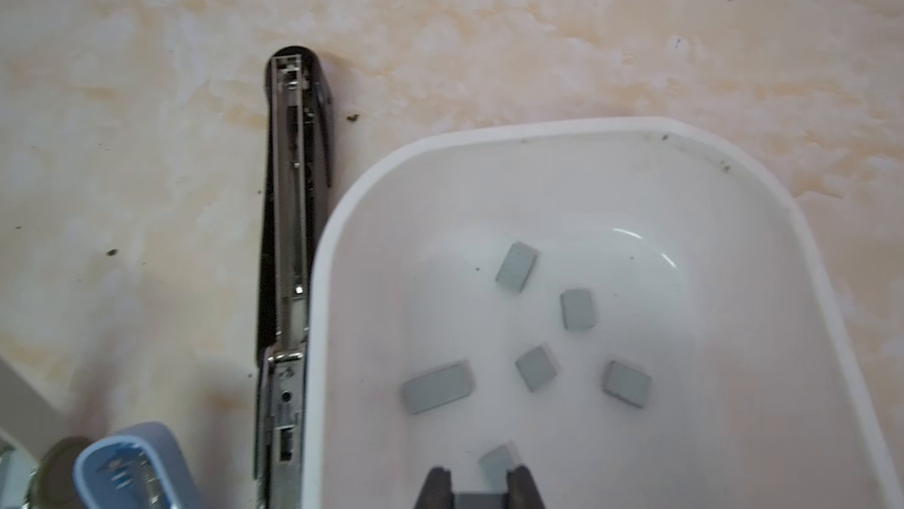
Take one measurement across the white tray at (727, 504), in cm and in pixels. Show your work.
True size ~ 17.0 cm
Edges: (308, 372), (859, 372)
Size in pixels = 859 - 308 = 551 px
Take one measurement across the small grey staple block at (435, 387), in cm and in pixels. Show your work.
True size ~ 3.1 cm
Edges: (403, 399), (471, 376)
Size in pixels = sqrt((471 - 403)**2 + (399 - 376)**2) = 72 px
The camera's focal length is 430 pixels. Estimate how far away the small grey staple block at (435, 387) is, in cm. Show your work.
Depth = focal length * true size / size in pixels = 430 * 3.1 / 72 = 18.5 cm
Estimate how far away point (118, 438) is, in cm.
14.1
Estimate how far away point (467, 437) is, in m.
0.180
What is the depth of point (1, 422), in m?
0.144
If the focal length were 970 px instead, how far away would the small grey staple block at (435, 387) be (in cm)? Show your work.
Depth = focal length * true size / size in pixels = 970 * 3.1 / 72 = 41.8 cm
